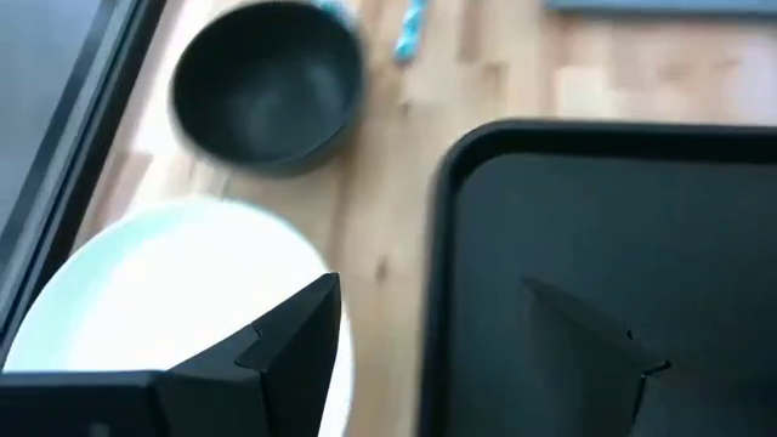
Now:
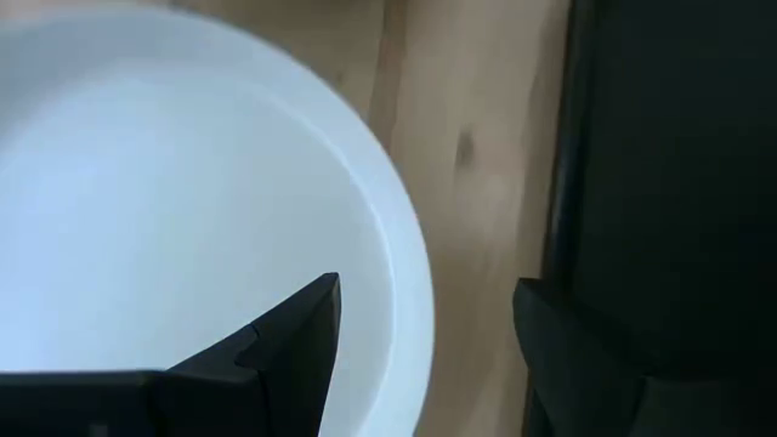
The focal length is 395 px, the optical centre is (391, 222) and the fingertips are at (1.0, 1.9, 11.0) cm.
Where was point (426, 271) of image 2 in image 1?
[350, 349]
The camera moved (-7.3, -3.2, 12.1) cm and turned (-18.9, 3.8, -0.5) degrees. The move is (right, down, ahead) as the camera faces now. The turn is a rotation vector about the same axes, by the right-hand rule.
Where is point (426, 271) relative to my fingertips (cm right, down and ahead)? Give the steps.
Match in image 1: (350, 349)
Lens distortion: small
Without the rotation = (350, 349) rotated by (18.9, -3.8, 0.5) degrees = (325, 215)
Parallax in x = 325 − 426 = -101 px
Pixels from centre = 325 − 391 = -66 px
Depth = (focal length × move right − pixels from centre × move ahead) ÷ parallax = (395 × (-7.3) − (-66) × 12.1) ÷ (-101) = (-2883.5 − (-798.6)) ÷ (-101) = -2084.9 ÷ (-101) = 20.6 cm
Right of the camera = (x − centre x) × depth ÷ focal length = (426 − 391) × 20.6 ÷ 395 = 1.8 cm
Down from the camera = (y − centre y) × depth ÷ focal length = (271 − 222) × 20.6 ÷ 395 = 2.6 cm
From the fingertips = (right, down, depth) − fingertips = (1.8, 2.6, 20.6) − (1.0, 1.9, 11.0) = (0.8, 0.7, 9.6) cm
Between the fingers? no
